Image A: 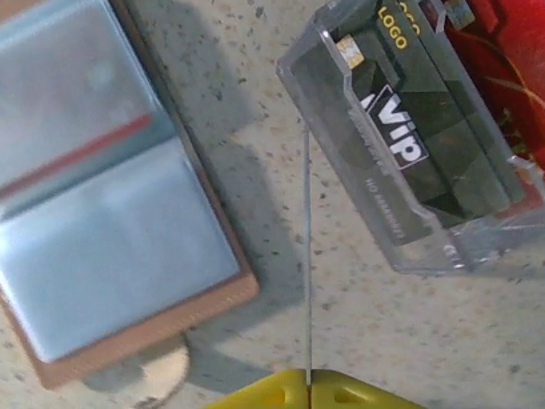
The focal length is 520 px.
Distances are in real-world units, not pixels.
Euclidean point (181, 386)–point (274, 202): 9.2 cm
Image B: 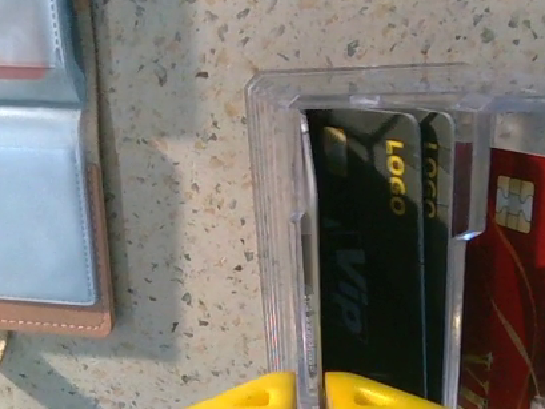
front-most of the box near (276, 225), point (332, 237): point (332, 237)
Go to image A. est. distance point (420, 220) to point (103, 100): 13.6 cm
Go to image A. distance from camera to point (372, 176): 20.7 cm
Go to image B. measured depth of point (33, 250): 16.4 cm
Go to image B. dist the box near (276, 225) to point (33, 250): 7.5 cm
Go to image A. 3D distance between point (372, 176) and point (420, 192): 2.2 cm
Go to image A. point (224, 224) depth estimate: 22.3 cm
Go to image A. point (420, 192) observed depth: 19.3 cm
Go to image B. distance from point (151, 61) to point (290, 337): 9.4 cm
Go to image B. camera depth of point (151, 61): 14.9 cm
